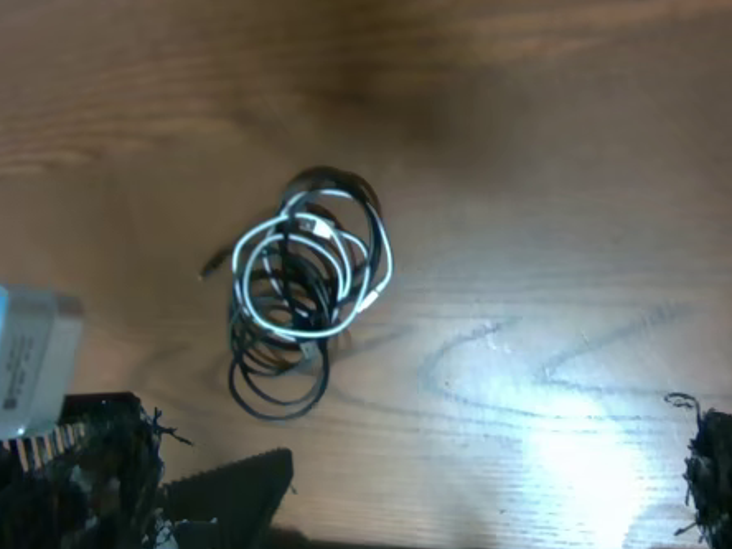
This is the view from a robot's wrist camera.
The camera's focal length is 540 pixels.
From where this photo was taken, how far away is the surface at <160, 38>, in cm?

45.9 cm

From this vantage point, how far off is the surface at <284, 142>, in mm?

434 mm

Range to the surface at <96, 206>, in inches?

20.6 in

